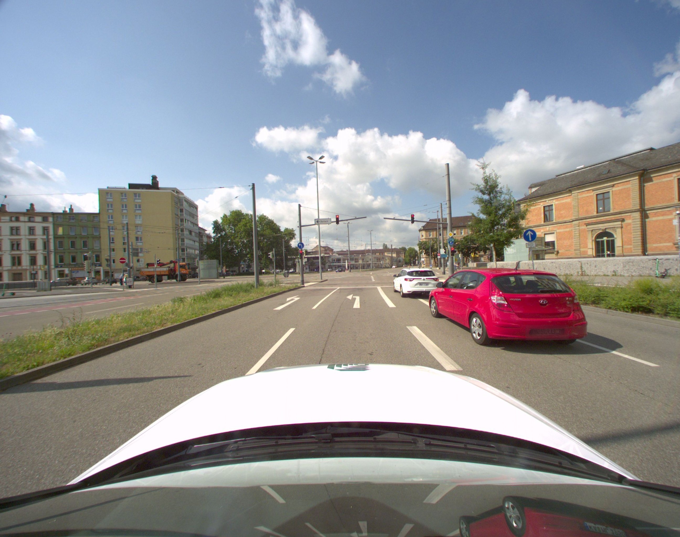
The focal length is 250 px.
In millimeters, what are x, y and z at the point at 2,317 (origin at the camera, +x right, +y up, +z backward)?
(-13554, -1979, -10069)

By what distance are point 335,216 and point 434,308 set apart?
655 inches

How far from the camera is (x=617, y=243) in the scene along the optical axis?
100 ft

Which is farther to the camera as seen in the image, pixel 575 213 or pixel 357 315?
pixel 575 213

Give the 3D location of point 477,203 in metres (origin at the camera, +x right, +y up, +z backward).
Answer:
(7.64, 3.63, -14.66)

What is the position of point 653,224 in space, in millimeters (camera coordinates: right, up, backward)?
(34474, 4729, -28436)

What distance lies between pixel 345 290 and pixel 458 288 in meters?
11.0

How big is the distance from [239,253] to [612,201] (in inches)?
3069

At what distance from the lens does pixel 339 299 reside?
478 inches

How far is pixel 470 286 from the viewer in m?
5.94

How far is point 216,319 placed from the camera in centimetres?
764

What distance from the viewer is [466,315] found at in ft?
17.9

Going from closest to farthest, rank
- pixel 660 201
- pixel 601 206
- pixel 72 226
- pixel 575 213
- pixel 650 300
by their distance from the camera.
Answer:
1. pixel 650 300
2. pixel 660 201
3. pixel 575 213
4. pixel 601 206
5. pixel 72 226

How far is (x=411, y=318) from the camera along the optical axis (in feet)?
24.2

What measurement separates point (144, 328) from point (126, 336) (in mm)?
540

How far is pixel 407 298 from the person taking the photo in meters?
12.1

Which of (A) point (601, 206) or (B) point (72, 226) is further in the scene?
(B) point (72, 226)

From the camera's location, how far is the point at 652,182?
28425mm

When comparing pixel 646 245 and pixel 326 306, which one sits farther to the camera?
pixel 646 245

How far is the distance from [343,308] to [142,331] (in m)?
5.77

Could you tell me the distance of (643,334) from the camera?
5.30m

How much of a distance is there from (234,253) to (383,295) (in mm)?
71968

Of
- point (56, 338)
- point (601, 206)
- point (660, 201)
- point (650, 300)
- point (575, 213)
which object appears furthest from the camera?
point (601, 206)
